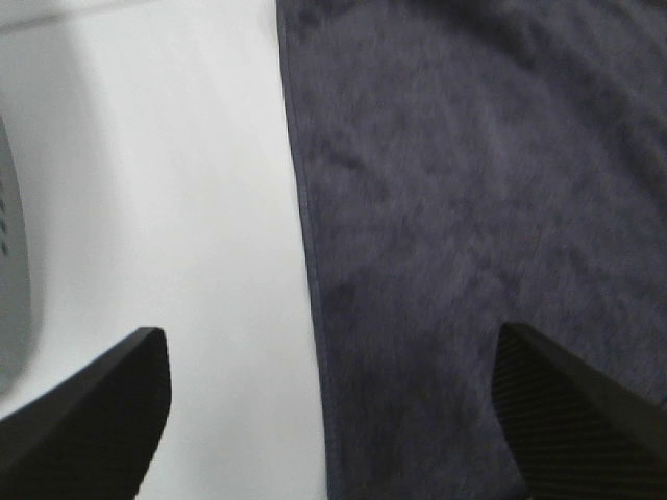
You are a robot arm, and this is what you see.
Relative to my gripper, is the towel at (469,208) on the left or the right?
Right.
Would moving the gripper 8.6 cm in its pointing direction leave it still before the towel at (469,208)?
Yes.
